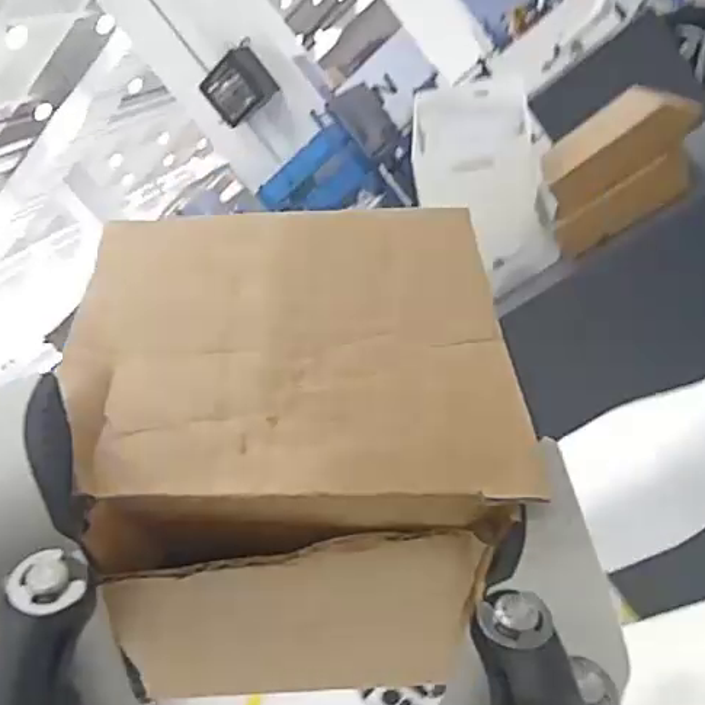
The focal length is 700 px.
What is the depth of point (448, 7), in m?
6.843
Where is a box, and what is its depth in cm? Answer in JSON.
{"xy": [303, 433], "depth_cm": 11.1}
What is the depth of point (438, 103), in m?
1.322
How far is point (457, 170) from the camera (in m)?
1.207
